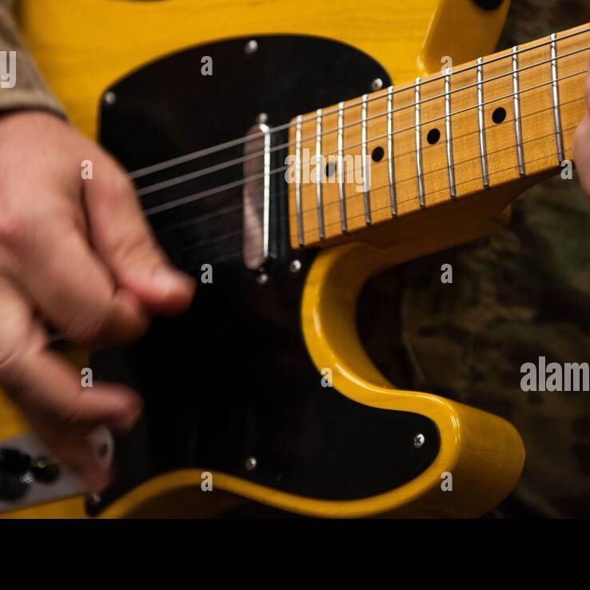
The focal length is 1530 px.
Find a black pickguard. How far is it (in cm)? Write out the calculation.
Position in the image: (237, 317)
Opposite edges: (207, 47), (269, 484)
Apparent size = sqrt((269 - 207)**2 + (484 - 47)**2) = 441 px
Physical size ~ 20.5 cm
Distance from the camera = focal length * physical size / apparent size = 1530 * 20.5 / 441 = 71.1 cm
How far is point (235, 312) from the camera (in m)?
0.710
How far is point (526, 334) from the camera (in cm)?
73.7
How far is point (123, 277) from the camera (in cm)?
66.1
